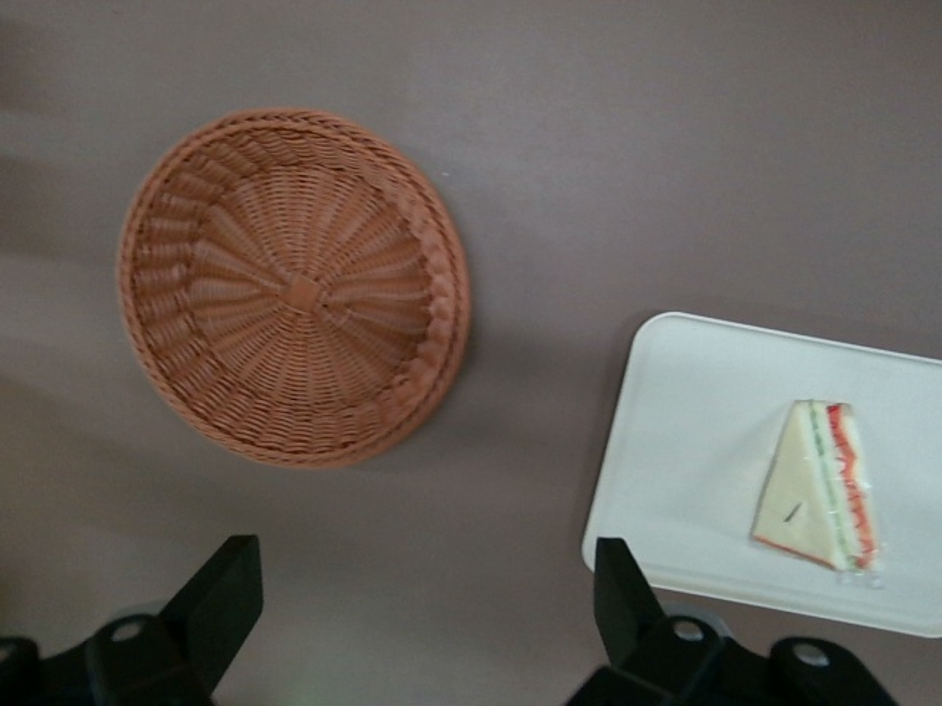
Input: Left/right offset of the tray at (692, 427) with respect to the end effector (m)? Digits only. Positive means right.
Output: 0.214
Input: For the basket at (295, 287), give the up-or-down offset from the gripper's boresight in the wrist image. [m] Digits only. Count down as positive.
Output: -0.059
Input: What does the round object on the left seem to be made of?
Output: Woven wicker or a similar material
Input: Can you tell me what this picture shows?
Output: Seen from above, a round brown woven basket sits empty to the left of a white rectangular tray holding a wrapped triangular sandwich, with two black gripper fingers at the bottom edge.
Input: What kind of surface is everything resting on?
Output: Everything rests on a plain, smooth grey-brown surface.
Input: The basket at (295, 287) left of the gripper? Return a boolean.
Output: True
